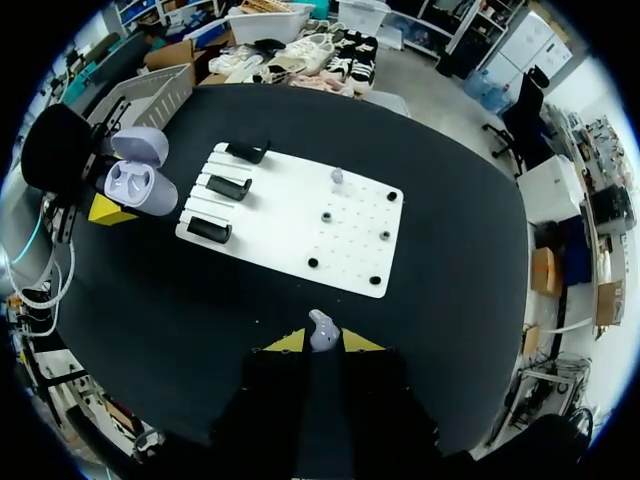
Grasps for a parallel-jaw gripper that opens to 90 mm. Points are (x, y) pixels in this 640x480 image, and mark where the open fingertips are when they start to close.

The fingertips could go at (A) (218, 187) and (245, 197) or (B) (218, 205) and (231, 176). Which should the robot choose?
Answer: B

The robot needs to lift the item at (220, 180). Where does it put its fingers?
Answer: [[226, 206], [238, 179]]

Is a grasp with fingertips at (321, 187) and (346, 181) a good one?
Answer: Yes

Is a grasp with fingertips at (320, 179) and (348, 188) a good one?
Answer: Yes

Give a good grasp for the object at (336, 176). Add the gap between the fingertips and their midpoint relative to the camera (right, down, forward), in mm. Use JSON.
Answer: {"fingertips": [[321, 185], [346, 181]], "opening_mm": 34, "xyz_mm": [13, -90, 270]}

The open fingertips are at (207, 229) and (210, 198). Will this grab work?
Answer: No

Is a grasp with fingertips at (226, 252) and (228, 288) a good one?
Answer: No

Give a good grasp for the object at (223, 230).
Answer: [[208, 249], [219, 218]]

